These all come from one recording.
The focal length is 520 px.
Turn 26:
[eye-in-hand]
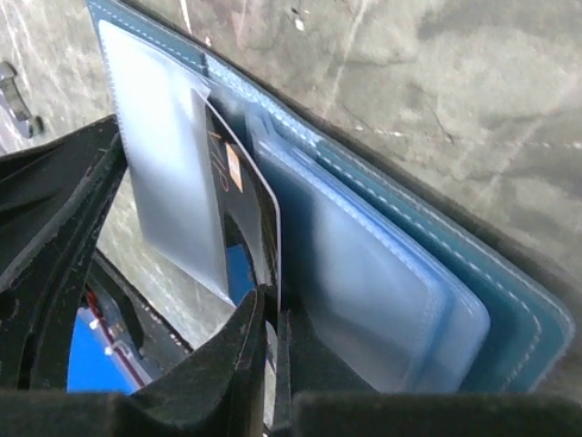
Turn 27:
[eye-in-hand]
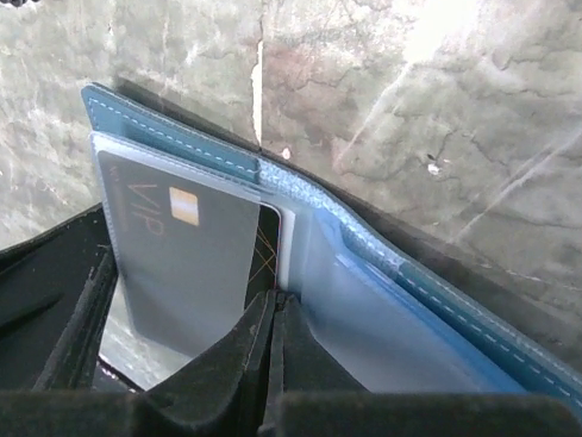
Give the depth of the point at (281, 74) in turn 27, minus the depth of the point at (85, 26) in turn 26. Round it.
-8 cm

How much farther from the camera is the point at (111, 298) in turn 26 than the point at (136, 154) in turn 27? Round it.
24 cm

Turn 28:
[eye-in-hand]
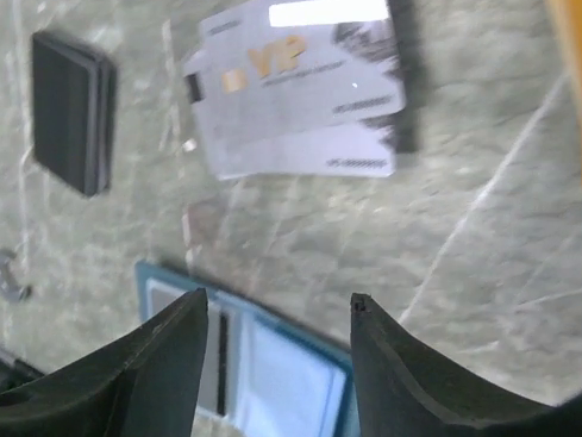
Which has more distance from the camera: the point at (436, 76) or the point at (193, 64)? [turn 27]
The point at (193, 64)

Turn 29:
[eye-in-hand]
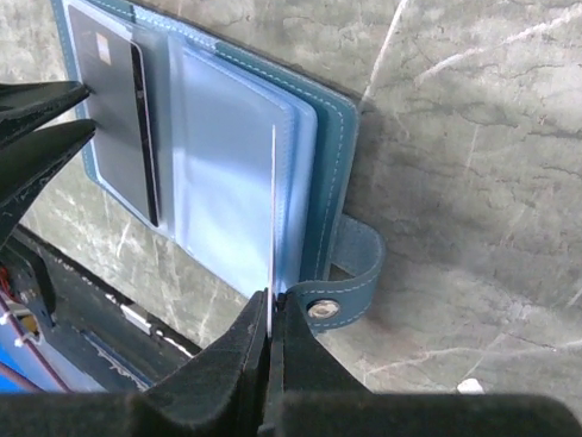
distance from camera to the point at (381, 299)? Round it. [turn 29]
18 cm

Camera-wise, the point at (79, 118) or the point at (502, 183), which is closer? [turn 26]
The point at (502, 183)

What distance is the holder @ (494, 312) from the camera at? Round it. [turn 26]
9 cm

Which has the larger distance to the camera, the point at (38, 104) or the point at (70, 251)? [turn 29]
The point at (70, 251)

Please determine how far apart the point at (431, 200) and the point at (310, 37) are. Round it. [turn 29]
6 cm

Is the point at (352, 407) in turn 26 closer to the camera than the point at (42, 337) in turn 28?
Yes

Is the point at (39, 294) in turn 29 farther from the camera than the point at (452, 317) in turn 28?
Yes

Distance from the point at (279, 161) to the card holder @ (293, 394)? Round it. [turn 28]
13 cm

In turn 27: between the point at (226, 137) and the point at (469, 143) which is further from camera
The point at (226, 137)

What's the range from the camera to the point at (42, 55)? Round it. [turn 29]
26 cm

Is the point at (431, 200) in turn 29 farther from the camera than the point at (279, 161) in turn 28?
No

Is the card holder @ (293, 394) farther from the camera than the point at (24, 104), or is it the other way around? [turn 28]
The point at (24, 104)

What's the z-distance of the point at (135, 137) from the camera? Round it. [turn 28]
30 cm

